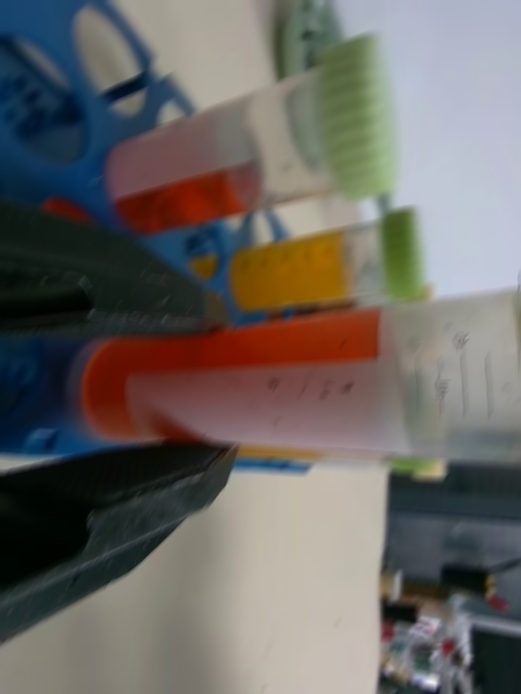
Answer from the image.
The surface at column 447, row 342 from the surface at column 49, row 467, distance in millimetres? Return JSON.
{"estimate_mm": 73}
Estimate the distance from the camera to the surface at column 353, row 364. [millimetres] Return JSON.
{"estimate_mm": 75}
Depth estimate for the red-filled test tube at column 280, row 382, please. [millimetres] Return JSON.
{"estimate_mm": 78}
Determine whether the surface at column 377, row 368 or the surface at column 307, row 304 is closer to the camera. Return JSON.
{"estimate": "surface at column 377, row 368"}
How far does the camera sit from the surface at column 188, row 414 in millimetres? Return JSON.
{"estimate_mm": 86}
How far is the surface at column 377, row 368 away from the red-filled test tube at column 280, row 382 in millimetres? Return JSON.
{"estimate_mm": 17}
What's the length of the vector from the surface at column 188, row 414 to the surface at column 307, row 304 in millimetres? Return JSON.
{"estimate_mm": 110}
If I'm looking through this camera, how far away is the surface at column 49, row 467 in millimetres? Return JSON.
{"estimate_mm": 76}
